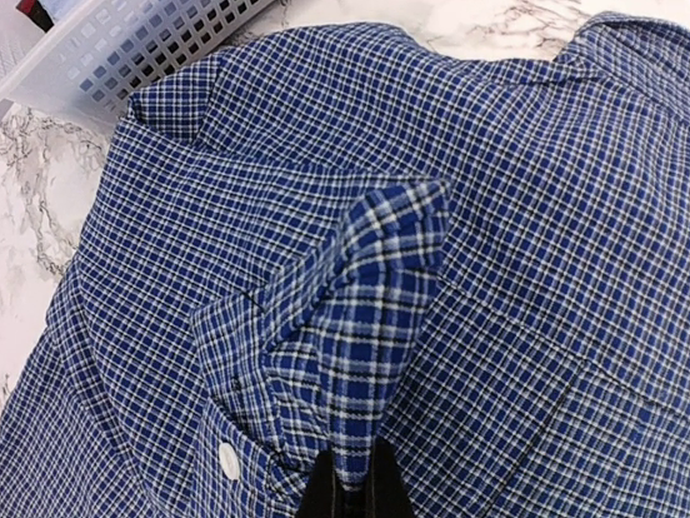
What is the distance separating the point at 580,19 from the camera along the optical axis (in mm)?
212

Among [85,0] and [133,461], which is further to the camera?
[133,461]

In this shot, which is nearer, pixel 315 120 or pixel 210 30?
pixel 315 120

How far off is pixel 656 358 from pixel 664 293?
28 millimetres

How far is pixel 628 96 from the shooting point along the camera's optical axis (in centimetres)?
17.5

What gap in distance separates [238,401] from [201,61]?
17.4cm

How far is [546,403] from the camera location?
0.152 m

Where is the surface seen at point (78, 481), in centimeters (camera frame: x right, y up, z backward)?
(-14.8, -12.5, -18.6)

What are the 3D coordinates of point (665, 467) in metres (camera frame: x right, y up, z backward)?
(0.135, -0.088, -0.132)

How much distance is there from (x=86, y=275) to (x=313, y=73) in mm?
158

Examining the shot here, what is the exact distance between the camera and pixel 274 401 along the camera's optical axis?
0.117 m

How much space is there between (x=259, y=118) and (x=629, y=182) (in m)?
0.187

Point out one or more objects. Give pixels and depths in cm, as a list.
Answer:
- white button (230, 459): 12.7 cm

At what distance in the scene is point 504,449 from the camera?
0.150 meters

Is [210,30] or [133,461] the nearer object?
[133,461]

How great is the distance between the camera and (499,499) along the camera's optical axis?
14.3cm

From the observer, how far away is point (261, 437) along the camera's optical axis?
0.122 m

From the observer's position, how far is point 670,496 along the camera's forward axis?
0.125m
